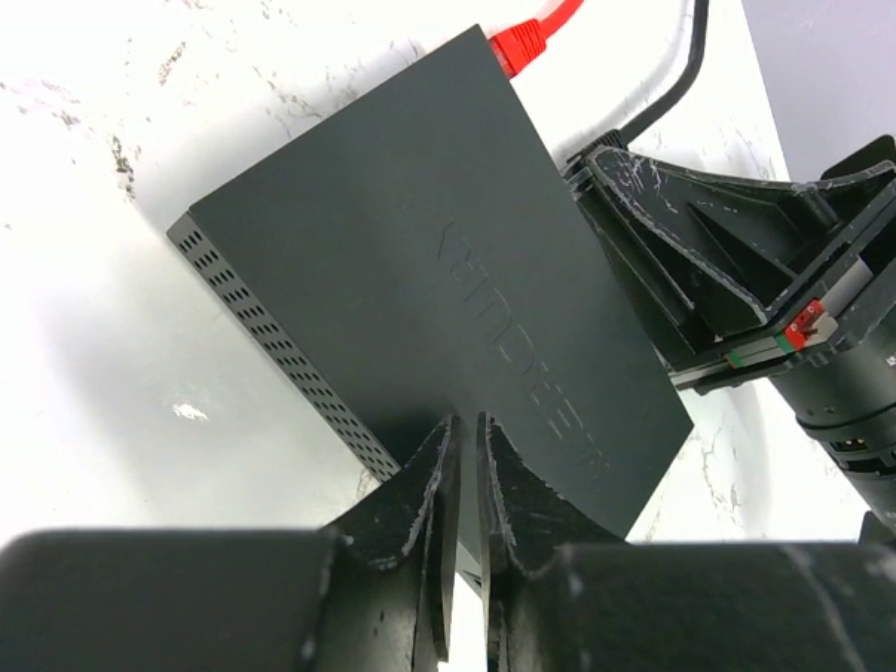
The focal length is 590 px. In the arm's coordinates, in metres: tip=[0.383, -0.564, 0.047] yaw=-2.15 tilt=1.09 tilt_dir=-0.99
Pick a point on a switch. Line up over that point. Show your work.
Switch: pixel (418, 253)
Spot straight below the gripper: (402, 427)
Offset right in the picture ≈ -0.012 m (as if seen from straight overhead; perspective puts the point's pixel right of the landing spot)
Offset up in the picture ≈ 0.045 m
Picture right, in the arm's axes = (cos(yaw), sin(yaw)) = (cos(-2.15), sin(-2.15)) = (-0.547, -0.837)
Picture up, in the arm's axes = (-sin(yaw), cos(yaw)) = (0.837, -0.547)
Move = offset right × picture right + offset up × picture up = -0.012 × (-0.547, -0.837) + 0.045 × (0.837, -0.547) = (0.044, -0.015) m
Target = tip + move = (0.383, -0.564) + (0.044, -0.015) = (0.427, -0.579) m
Length of the move = √(0.044² + (-0.015)²) = 0.046 m
Already lined up (within 0.02 m)? 0.046 ≥ 0.02, so no
